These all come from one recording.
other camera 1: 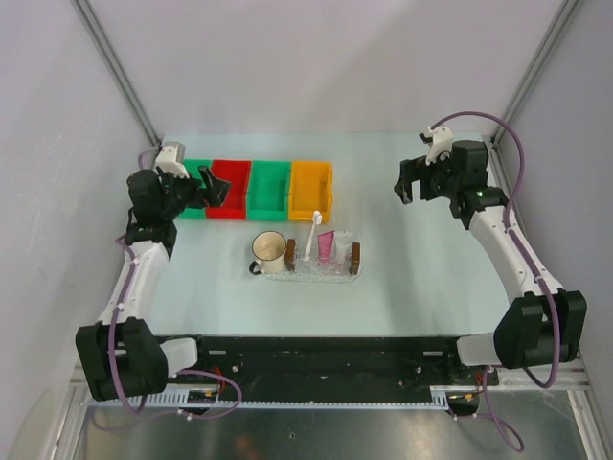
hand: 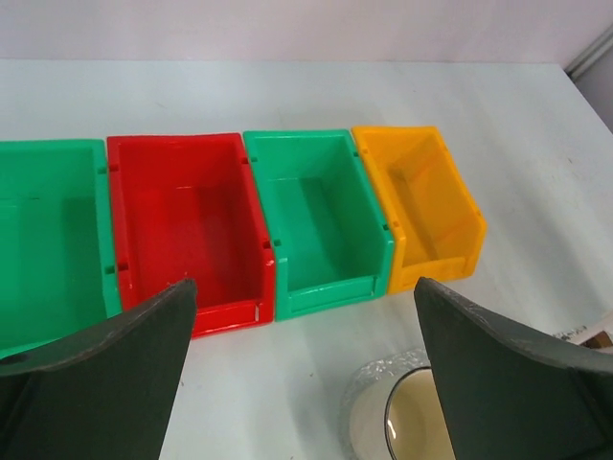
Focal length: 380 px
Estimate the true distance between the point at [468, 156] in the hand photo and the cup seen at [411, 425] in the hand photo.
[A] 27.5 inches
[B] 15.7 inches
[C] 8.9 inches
B
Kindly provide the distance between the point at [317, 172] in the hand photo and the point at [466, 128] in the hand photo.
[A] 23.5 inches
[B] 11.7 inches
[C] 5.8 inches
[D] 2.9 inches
B
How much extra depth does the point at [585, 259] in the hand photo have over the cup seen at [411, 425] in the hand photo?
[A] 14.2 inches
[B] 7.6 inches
B
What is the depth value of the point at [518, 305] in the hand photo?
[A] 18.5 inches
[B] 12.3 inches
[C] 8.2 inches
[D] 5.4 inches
A
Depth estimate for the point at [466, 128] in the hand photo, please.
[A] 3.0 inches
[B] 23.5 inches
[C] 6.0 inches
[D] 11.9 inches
B
